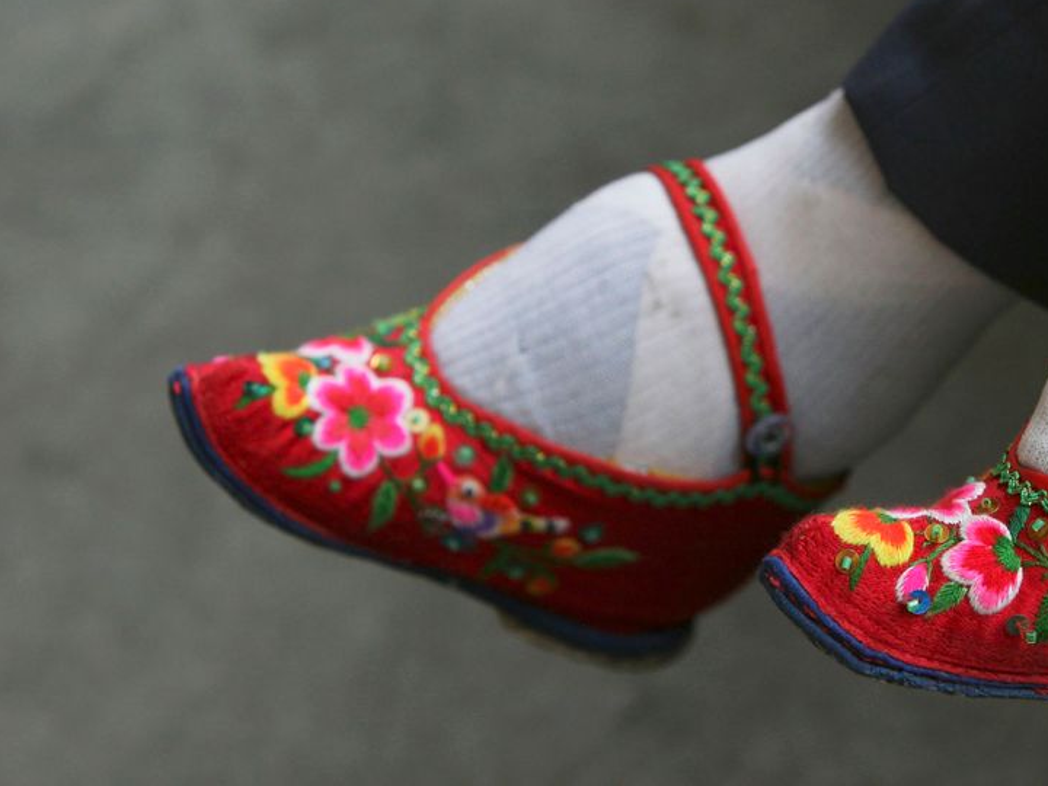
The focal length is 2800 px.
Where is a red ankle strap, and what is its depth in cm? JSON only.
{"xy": [734, 316], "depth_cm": 60.6}
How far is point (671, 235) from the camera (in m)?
0.609
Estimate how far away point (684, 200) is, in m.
0.611
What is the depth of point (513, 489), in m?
0.610
